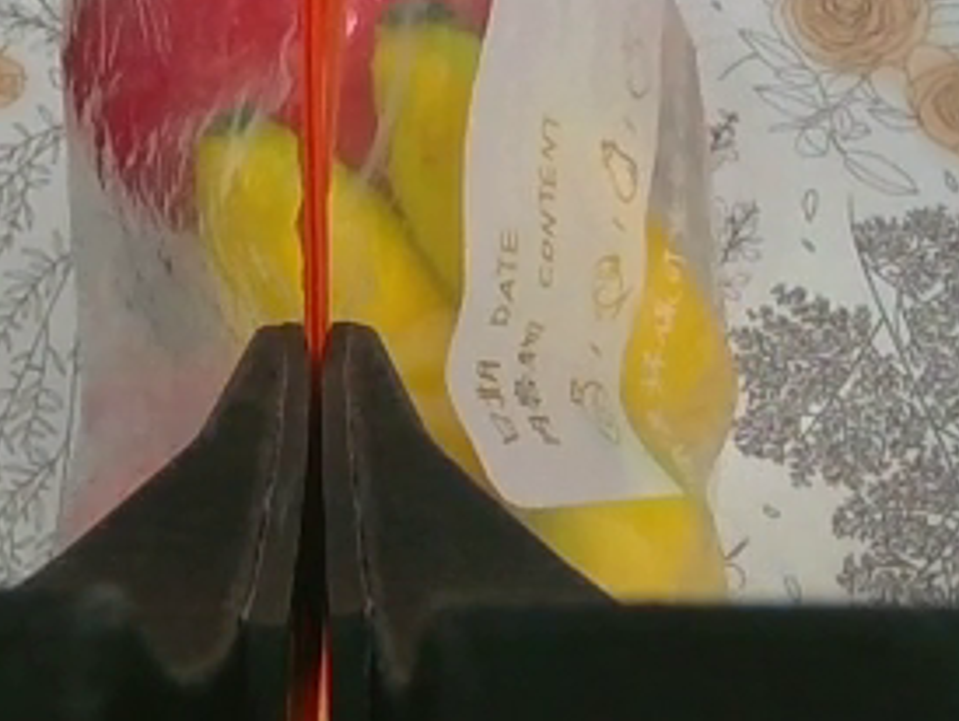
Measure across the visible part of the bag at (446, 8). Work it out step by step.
Real size ≈ 10.0 cm
Endpoints: (68, 8), (673, 8)
Apparent size = 673 − 68 = 605 px
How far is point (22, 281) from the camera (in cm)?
38.9
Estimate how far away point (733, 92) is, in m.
0.38
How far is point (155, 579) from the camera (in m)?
0.08
